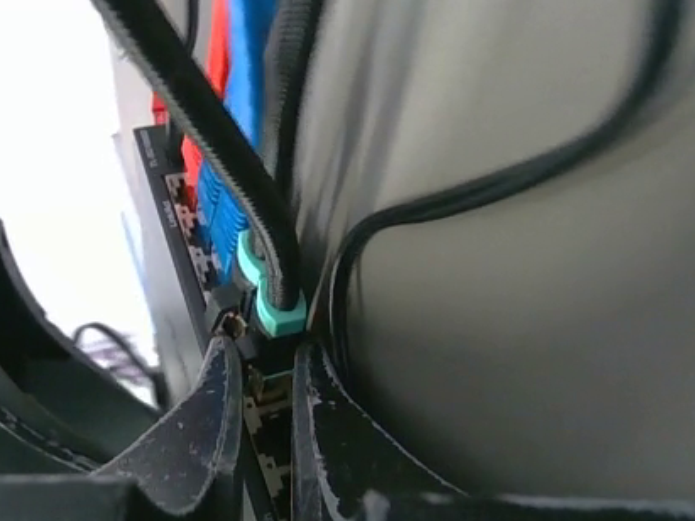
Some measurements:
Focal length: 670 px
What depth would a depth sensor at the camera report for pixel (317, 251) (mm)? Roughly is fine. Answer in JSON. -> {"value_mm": 140}
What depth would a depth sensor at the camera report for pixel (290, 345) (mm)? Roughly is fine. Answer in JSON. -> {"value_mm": 132}
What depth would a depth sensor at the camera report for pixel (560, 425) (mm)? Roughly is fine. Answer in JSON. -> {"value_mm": 77}
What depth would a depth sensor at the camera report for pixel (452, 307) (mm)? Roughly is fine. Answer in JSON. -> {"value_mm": 95}
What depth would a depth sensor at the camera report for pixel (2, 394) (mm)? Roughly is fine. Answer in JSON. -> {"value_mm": 162}
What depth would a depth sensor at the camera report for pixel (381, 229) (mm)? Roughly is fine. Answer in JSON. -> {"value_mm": 109}
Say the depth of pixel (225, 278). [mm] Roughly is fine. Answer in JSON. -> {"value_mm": 160}
